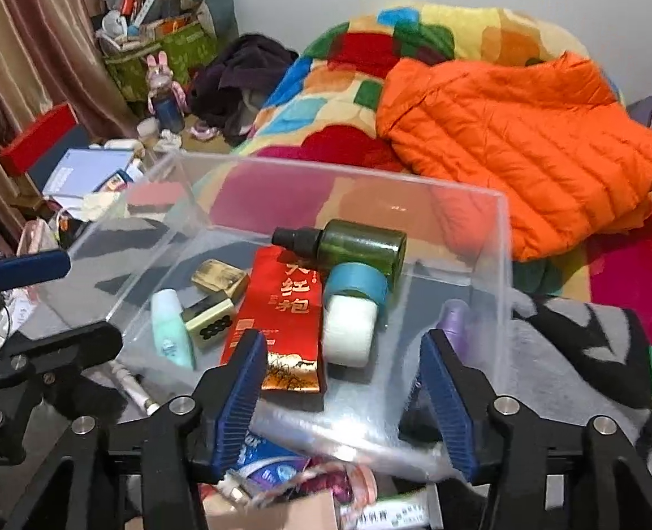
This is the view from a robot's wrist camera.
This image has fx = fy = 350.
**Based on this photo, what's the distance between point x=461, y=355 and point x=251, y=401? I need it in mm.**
131 mm

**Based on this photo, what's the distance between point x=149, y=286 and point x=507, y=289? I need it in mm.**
255 mm

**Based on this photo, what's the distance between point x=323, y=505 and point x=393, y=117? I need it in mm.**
509 mm

